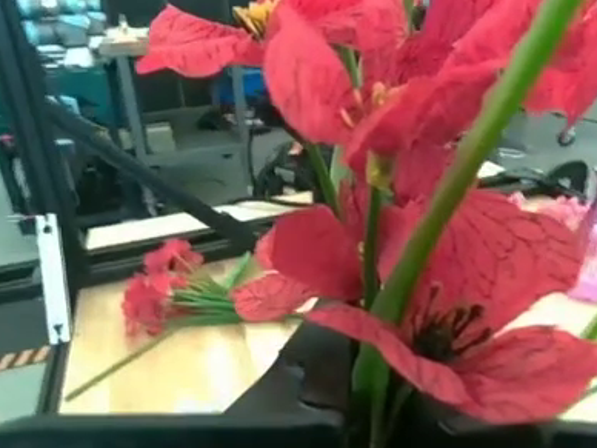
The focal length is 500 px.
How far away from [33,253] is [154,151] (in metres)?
0.930

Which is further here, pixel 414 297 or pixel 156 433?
pixel 414 297

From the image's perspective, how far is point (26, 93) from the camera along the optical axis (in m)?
0.544

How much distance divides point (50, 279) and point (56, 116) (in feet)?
0.610

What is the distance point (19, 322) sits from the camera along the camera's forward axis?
59.9cm

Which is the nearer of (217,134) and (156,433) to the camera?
(156,433)

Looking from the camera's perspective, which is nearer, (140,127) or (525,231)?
(525,231)

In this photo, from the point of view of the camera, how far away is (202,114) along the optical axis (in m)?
3.444

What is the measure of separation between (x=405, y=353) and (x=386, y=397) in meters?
0.010

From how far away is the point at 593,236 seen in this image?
536mm

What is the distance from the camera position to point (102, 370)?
508 mm

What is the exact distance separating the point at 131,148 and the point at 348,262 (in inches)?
116.22

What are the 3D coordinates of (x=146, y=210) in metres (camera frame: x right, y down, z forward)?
(-0.841, -0.077, 2.794)

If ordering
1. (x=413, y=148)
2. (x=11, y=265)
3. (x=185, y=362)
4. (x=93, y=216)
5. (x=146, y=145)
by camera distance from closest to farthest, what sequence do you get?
(x=413, y=148) → (x=185, y=362) → (x=11, y=265) → (x=93, y=216) → (x=146, y=145)

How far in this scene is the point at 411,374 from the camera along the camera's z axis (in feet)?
0.222

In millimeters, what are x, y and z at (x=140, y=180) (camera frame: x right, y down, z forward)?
(-192, -53, 615)

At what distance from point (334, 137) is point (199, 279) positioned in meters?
0.524

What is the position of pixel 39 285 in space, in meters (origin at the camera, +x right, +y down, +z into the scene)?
(-0.330, 0.079, 0.640)

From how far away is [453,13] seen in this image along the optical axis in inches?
3.42

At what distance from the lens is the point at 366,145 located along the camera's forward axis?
3.23 inches

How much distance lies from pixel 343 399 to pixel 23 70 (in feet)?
1.932

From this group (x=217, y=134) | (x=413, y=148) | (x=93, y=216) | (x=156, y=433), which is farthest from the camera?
(x=217, y=134)

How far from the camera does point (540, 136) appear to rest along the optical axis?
3872 mm
